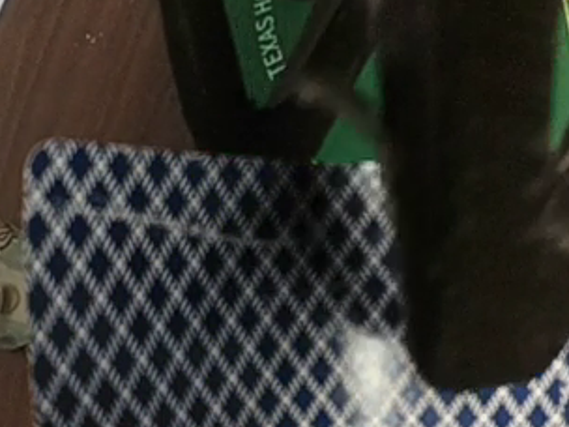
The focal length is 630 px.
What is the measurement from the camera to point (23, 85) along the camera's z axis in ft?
1.46

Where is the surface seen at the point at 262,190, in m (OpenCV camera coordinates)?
(-0.002, -0.002, 0.063)

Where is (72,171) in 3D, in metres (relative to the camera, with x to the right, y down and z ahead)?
(-0.020, -0.004, 0.057)

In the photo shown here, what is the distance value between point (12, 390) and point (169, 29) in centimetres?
32.9

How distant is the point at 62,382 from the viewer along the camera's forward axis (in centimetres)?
5.7

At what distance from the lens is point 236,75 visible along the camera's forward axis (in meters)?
0.10

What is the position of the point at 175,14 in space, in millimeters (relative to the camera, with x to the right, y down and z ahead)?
(-17, -31, 94)

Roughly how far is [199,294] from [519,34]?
0.128 feet

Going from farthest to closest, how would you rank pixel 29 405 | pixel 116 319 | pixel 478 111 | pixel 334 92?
pixel 29 405
pixel 334 92
pixel 116 319
pixel 478 111

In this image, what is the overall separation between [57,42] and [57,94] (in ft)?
0.17

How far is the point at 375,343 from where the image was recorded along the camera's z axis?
0.214ft

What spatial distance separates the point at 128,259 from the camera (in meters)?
0.06

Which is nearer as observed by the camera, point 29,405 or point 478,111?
point 478,111

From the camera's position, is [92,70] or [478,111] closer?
[478,111]

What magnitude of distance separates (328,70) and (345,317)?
0.06 m

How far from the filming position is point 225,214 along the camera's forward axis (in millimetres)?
62

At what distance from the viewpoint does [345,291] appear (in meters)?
0.07

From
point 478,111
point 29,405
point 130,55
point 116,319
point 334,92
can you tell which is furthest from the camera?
point 130,55

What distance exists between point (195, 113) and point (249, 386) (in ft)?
0.17

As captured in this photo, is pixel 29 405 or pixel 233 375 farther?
pixel 29 405

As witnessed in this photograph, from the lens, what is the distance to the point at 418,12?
3.4 centimetres

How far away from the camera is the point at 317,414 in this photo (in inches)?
2.49

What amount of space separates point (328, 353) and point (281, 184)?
18 mm
